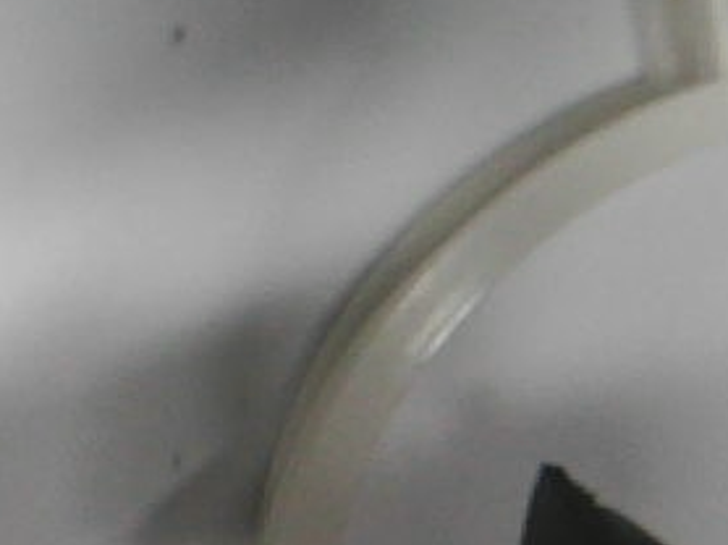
<question>What's the range from the camera to the spot at pixel (134,108) in cm?</question>
<answer>The depth is 13.8 centimeters.</answer>
<question>Checking: how far is the spot at pixel (326,48) from the spot at pixel (255,221) in cm?</question>
<answer>My estimate is 2.0 centimeters.</answer>
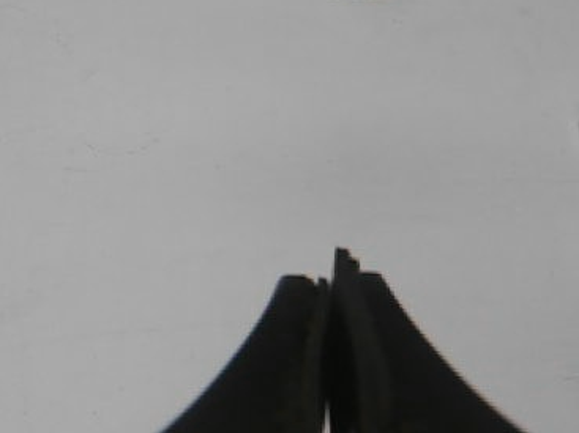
<question>What's the range from the camera to the spot at pixel (499,81) in cm?</question>
<answer>The depth is 42.2 centimeters.</answer>
<question>Checking: how far is the spot at pixel (481,10) from the spot at pixel (130,260) in cm?</question>
<answer>My estimate is 25.4 centimeters.</answer>
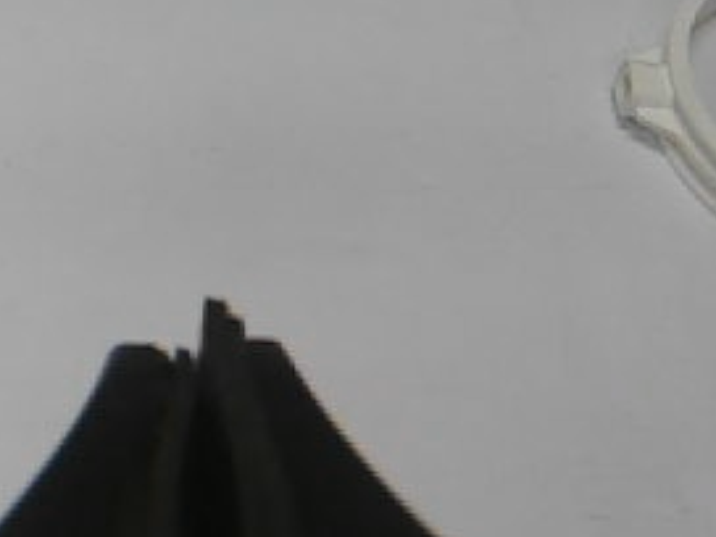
<question>What's the range from the camera to the spot at pixel (22,111) in cm?</question>
<answer>The depth is 38.3 centimeters.</answer>
<question>Checking: how far is the spot at pixel (22,111) from the spot at pixel (119,325) in cm?</question>
<answer>My estimate is 7.9 centimeters.</answer>
